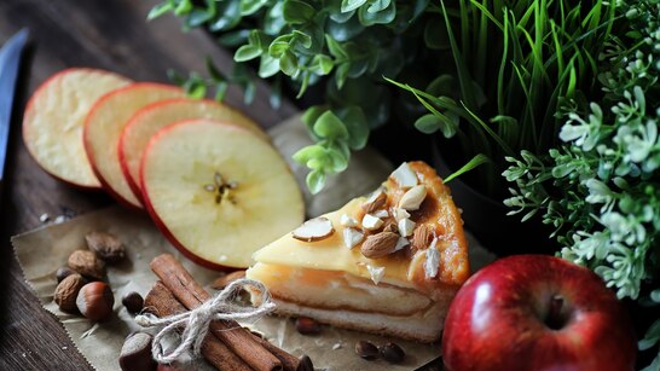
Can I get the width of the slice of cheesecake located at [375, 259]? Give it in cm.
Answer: 6.4cm
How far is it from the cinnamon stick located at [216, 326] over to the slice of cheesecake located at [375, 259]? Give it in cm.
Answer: 7.5cm
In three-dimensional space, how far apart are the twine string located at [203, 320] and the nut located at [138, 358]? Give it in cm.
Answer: 3.2cm
